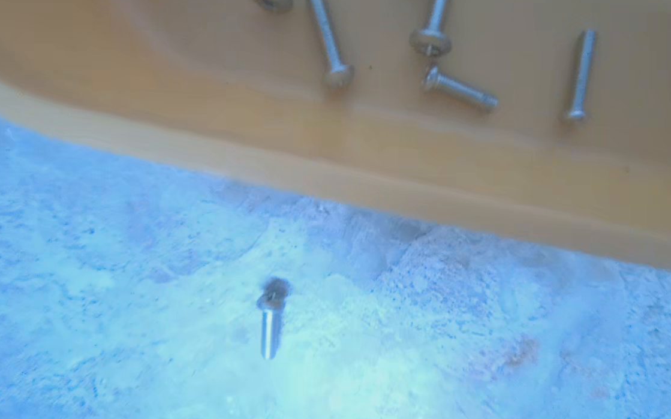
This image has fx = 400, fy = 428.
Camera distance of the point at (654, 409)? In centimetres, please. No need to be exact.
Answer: The point at (654, 409) sits about 14 cm away.
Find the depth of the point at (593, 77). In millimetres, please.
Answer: 121 mm from the camera.
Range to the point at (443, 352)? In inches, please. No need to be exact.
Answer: Maybe 6 in.
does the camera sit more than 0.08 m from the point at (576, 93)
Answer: yes
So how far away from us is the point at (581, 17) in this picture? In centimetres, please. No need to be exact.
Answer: Its depth is about 12 cm.
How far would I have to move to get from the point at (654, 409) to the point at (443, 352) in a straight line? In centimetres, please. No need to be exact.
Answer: I get 9 cm.
